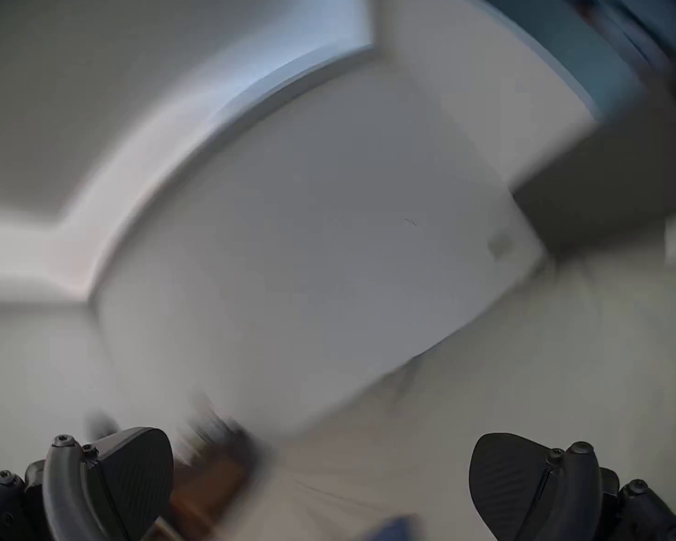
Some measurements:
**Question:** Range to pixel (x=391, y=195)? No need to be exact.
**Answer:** 147 cm.

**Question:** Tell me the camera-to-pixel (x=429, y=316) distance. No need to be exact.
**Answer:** 137 cm.

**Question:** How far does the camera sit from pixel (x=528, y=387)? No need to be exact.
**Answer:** 51 cm.

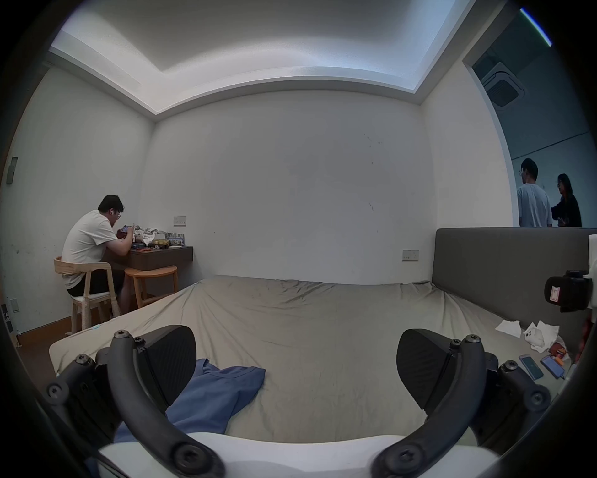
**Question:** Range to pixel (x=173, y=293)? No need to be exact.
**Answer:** 113 cm.

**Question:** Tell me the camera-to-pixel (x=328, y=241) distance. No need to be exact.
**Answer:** 143 cm.

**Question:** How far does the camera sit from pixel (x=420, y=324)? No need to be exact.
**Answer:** 67 cm.

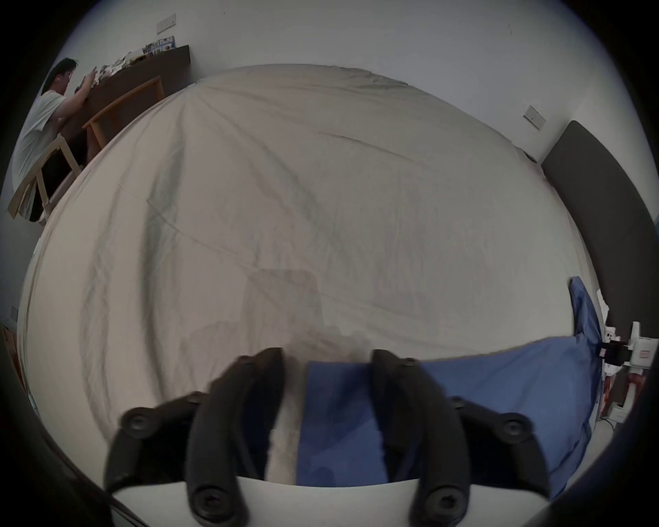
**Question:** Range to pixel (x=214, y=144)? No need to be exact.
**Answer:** 19 cm.

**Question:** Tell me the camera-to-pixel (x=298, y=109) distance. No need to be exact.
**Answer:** 26 cm.

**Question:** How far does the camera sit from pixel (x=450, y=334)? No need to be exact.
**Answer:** 12 cm.

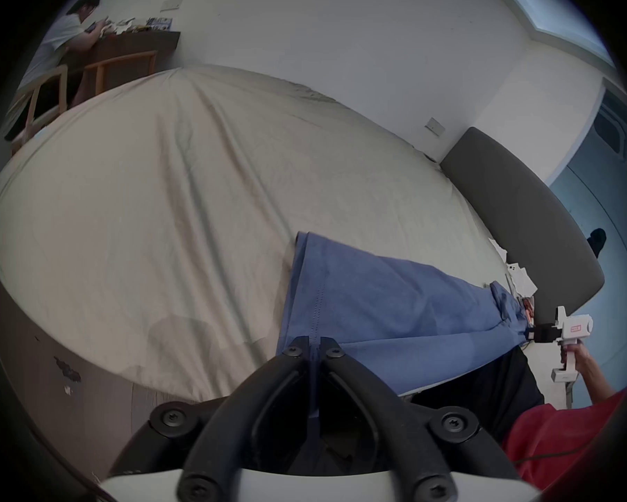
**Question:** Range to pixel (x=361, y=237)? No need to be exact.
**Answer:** 26 cm.

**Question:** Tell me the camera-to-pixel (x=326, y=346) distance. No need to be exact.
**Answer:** 9 cm.

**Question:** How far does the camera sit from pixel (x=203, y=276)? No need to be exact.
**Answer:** 14 cm.

